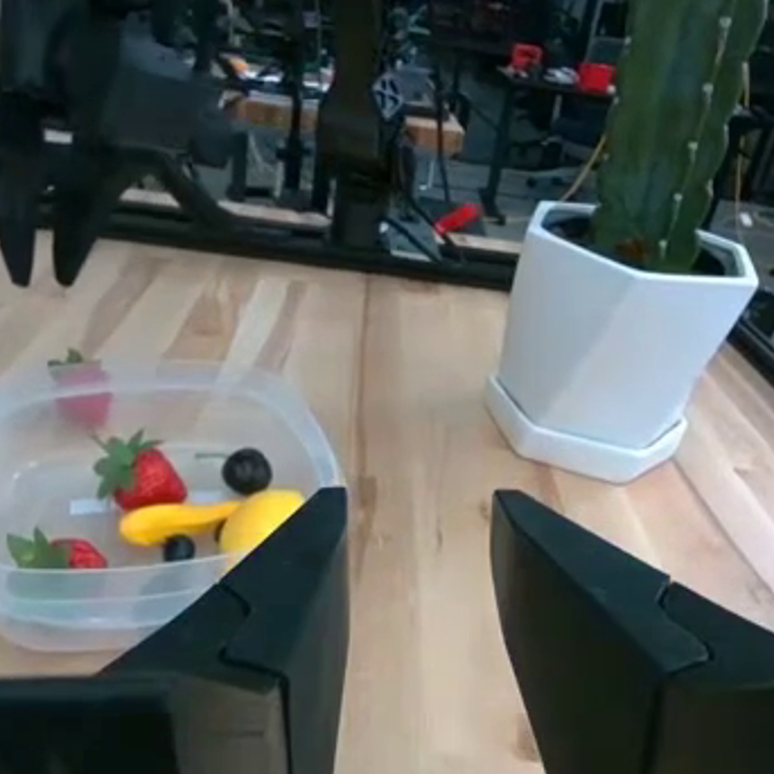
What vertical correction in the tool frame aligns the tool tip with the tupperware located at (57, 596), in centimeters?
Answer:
10.1 centimeters down
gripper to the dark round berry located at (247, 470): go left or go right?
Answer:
left
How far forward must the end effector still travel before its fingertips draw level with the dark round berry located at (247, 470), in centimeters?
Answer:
24.4 centimeters
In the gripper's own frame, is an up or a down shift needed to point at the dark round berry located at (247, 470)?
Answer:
down
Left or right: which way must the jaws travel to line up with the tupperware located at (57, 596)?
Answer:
left
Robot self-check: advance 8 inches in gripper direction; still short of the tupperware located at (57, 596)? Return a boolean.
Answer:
false
